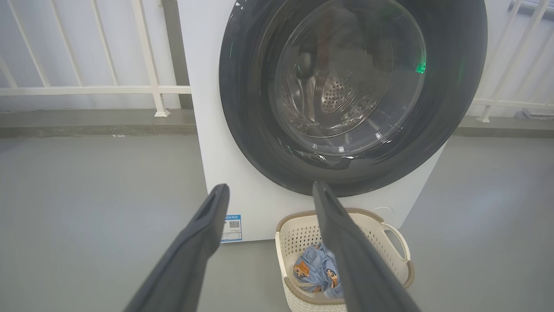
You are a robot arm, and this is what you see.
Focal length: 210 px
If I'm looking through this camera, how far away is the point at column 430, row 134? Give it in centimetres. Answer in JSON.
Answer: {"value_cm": 44.1}
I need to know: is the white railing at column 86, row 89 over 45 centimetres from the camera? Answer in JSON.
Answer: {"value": true}
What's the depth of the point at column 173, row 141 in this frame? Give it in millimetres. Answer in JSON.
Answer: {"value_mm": 1135}
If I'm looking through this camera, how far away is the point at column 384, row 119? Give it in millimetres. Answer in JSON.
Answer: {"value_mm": 482}
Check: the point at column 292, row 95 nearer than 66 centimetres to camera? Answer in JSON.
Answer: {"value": true}
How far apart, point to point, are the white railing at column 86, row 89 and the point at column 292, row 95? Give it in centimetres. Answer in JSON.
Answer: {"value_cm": 119.2}
